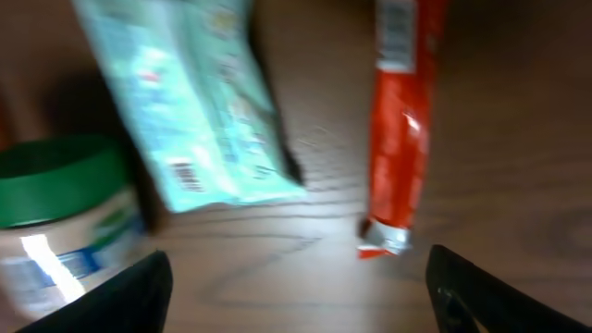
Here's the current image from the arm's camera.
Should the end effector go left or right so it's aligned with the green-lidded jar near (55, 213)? Left.
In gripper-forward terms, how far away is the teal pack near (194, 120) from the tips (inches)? 2.7 in.
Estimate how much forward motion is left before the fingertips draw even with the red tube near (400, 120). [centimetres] 7.3 cm.
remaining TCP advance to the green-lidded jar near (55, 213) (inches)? 1.6 in.
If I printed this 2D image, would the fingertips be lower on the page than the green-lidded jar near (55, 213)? Yep.
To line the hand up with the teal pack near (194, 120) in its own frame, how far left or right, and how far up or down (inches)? 1.9 in left; 1.2 in up.
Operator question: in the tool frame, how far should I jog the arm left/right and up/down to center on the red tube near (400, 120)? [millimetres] 53 mm right; 29 mm up.
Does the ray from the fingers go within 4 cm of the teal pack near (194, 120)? Nope.
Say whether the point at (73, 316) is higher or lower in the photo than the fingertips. Lower.
